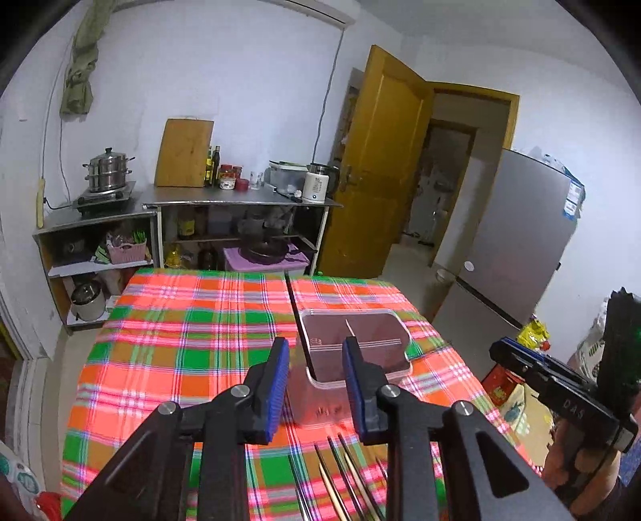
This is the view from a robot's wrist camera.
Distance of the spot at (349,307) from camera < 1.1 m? yes
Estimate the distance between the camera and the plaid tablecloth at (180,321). 0.41 m
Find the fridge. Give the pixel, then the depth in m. (517,249), 0.89 m
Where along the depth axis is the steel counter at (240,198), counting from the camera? 1.25 m
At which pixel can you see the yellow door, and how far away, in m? (381,168), 1.71 m
